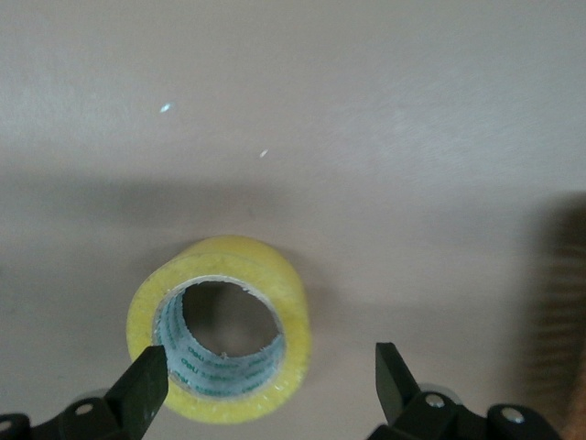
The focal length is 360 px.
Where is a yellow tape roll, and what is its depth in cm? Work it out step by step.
Pixel: (214, 389)
Endpoints: (173, 259), (280, 405)
Apparent size = sqrt((280 - 173)^2 + (405 - 259)^2) = 181 px
Actual size ≈ 10.2 cm
Depth = focal length * actual size / apparent size = 360 * 10.2 / 181 = 20.3 cm
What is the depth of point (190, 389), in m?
0.204
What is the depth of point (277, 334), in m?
0.246
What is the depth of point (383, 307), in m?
0.244
